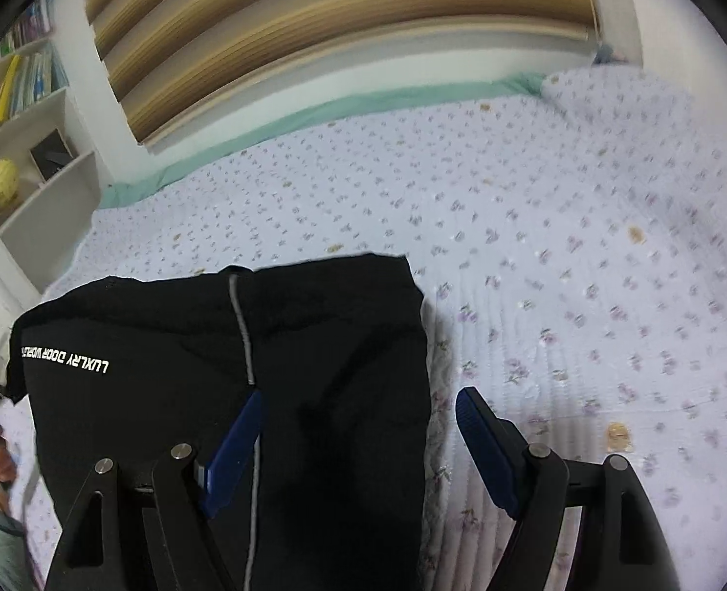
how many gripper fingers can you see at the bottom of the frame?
There are two gripper fingers.
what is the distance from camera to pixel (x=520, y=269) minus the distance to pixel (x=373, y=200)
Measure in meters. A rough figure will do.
Approx. -0.14 m
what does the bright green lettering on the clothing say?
Lettering is white, not green; starts with "LUXLRY DOOR"
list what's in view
A black garment with a grey stripe, a floral bedspread, a tan window shade, wall shelves with books, and the gripper.
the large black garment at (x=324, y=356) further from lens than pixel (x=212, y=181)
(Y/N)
N
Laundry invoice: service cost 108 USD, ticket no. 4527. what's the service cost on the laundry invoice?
108 USD
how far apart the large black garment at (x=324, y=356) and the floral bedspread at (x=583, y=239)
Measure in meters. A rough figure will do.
Approx. 0.25 m
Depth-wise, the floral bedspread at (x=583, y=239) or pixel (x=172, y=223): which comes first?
The floral bedspread at (x=583, y=239)
